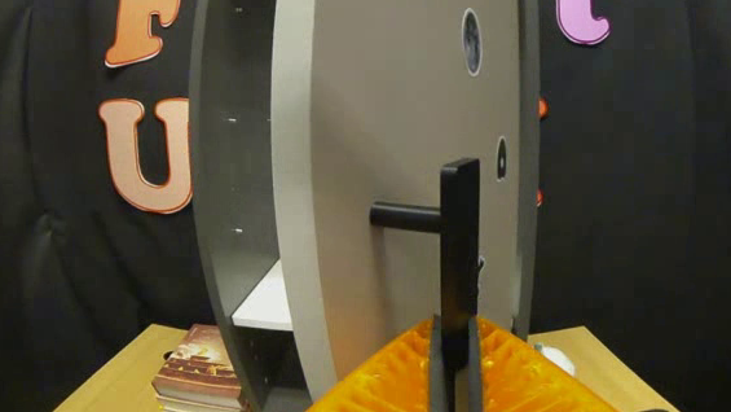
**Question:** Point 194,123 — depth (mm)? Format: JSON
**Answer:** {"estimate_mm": 201}

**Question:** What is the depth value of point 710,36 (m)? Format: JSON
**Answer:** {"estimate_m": 0.342}

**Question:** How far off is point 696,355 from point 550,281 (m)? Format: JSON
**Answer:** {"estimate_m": 0.280}

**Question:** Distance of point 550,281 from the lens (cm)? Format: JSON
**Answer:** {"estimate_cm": 45.9}

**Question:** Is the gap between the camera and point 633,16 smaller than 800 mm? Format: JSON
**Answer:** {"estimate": true}

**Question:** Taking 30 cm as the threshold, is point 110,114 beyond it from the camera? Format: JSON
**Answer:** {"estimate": true}

